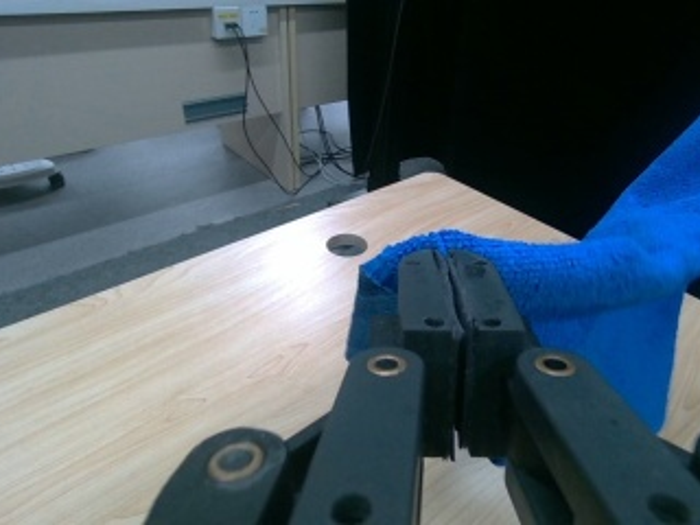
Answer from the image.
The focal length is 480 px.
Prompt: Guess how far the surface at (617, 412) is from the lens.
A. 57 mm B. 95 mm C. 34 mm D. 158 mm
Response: A

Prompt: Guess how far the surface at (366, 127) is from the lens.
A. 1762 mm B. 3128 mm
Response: A

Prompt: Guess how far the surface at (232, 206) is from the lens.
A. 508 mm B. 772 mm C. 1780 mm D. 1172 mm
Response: C

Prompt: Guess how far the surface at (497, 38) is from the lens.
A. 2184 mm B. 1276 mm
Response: B

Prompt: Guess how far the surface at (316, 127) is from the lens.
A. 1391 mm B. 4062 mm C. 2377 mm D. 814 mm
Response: C

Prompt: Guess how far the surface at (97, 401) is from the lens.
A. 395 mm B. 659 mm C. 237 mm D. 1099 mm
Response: A

